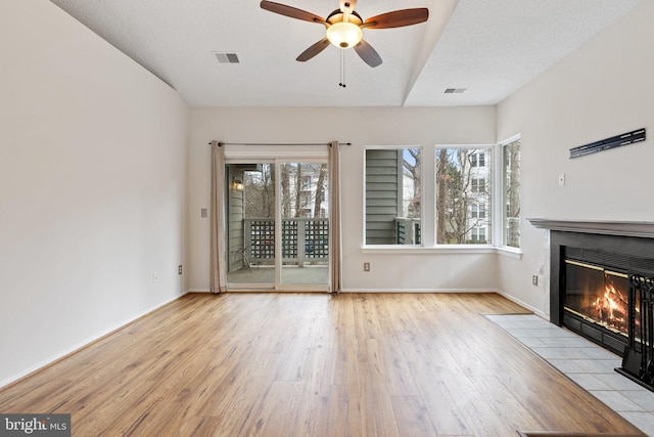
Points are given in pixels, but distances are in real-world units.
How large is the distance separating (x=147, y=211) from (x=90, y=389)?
2.20m

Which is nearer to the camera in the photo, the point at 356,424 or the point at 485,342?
the point at 356,424

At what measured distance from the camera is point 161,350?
9.38 feet

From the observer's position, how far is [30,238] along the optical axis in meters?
2.42

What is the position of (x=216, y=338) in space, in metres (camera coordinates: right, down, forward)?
(-1.08, 1.16, 3.14)

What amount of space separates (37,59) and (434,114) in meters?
4.56

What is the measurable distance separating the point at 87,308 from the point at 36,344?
52 centimetres

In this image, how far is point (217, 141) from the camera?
16.2 feet

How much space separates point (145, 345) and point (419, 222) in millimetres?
3883

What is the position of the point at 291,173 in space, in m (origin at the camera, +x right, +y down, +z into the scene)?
(-0.55, -0.70, 5.05)

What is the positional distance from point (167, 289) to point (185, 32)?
3166 millimetres

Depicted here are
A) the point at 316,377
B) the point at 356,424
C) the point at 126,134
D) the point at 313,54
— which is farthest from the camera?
the point at 126,134

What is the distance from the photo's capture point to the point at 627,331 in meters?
2.59

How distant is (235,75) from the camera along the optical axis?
13.9 ft

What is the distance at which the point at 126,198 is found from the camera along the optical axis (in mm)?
3521

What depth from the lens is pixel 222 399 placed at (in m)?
2.07

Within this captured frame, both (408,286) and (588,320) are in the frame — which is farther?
(408,286)

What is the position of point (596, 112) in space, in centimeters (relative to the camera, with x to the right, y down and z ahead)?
(243, -96, 291)

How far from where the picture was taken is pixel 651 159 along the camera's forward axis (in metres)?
2.40

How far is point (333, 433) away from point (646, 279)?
2.41 meters

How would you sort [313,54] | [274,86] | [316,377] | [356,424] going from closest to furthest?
[356,424] → [316,377] → [313,54] → [274,86]

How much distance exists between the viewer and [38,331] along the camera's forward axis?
2.48 meters

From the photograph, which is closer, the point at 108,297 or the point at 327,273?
the point at 108,297
